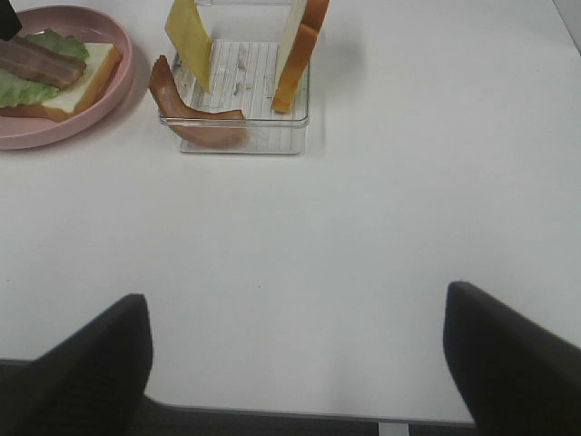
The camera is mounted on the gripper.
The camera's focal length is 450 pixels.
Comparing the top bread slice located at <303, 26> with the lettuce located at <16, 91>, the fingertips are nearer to the top bread slice.
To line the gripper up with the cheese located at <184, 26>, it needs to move 9.7 cm left.
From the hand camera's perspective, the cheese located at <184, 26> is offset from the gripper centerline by 7.2 cm up.
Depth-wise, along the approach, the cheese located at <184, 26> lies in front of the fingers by 38.7 cm.
